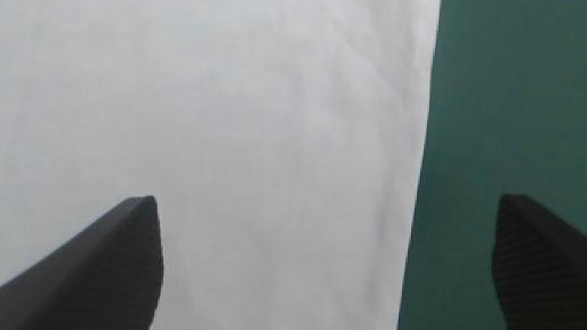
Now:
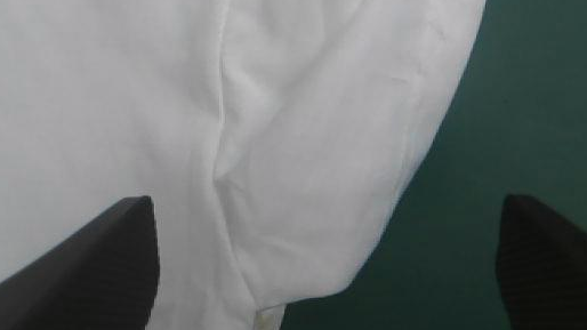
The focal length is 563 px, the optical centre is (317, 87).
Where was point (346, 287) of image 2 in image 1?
out of view
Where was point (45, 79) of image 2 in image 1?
hidden
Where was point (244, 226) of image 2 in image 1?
out of view
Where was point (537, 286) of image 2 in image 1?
on the gripper
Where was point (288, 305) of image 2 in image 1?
out of view
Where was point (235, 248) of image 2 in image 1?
out of view
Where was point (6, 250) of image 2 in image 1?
out of view
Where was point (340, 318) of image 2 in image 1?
out of view
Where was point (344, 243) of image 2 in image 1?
out of view
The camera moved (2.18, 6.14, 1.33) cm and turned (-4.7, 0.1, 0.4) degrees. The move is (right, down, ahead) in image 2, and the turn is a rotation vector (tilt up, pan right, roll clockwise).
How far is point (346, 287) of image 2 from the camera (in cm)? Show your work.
Match in image 1: out of view, so can't triangulate
Estimated depth: about 21.7 cm
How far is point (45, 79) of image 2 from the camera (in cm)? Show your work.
Match in image 1: hidden, so can't triangulate
Estimated depth: about 21.4 cm
